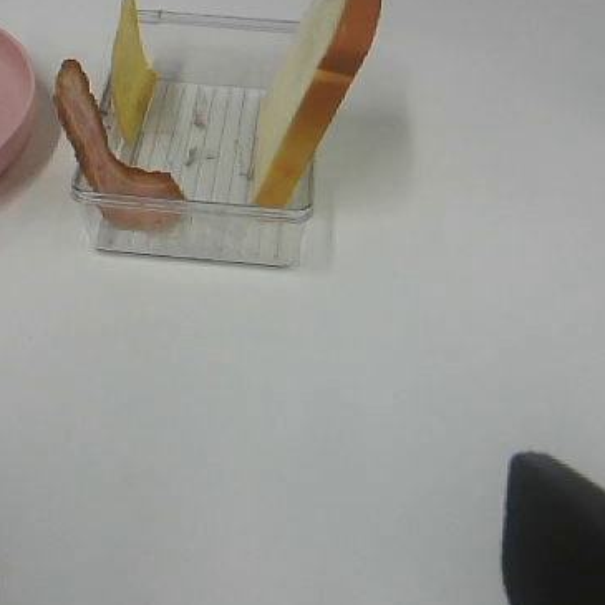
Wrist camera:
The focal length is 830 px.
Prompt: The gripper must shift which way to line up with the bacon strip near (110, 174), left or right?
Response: Left.

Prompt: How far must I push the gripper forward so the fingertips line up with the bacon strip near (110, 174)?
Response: 13.9 inches.

